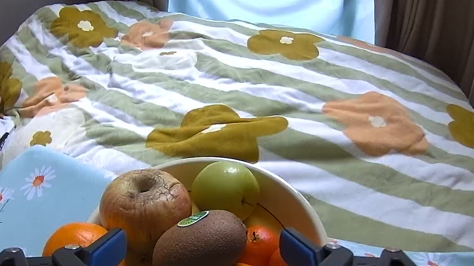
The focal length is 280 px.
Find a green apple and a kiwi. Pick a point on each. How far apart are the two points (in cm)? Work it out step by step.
Green apple: pixel (225, 185), depth ≈ 21.9 cm
Kiwi: pixel (196, 251), depth ≈ 16.1 cm
Difference in the image plane ≈ 4.3 cm
Depth difference = 21.9 - 16.1 = 5.8 cm
Total distance = √(difference in the image plane² + depth difference²) = √(4.3² + 5.8²) = 7.2 cm
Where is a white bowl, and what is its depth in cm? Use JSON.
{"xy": [282, 206], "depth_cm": 23.1}
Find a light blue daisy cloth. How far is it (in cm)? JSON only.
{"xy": [46, 190], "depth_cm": 30.5}
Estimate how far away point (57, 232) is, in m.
0.17
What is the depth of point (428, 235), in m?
0.36
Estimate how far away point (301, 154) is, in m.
0.53
